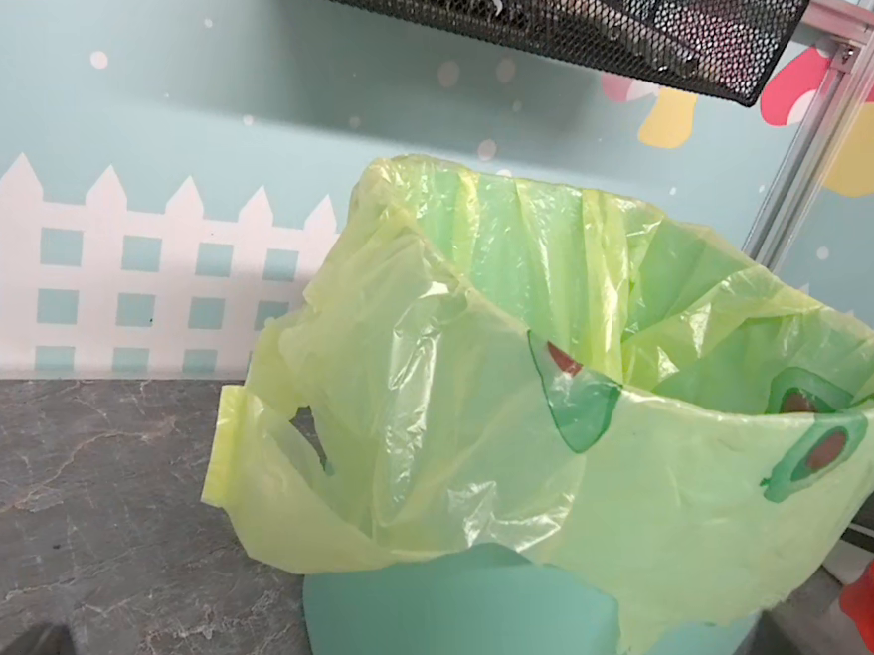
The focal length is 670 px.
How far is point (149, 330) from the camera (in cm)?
59.2
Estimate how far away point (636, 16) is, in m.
0.454
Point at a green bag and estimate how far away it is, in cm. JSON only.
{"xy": [573, 390], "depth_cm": 18.7}
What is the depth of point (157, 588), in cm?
39.5
